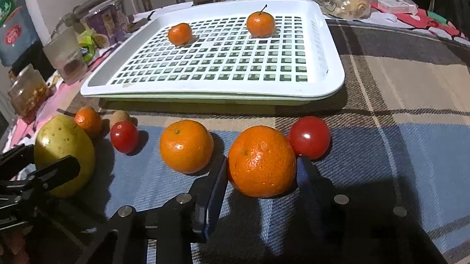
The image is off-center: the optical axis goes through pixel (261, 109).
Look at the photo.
[request] I need the 3D location of the tangerine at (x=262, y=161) in the camera's coordinate frame (x right, y down, z forward). What is it in mm?
[reply] (1, 28, 105)
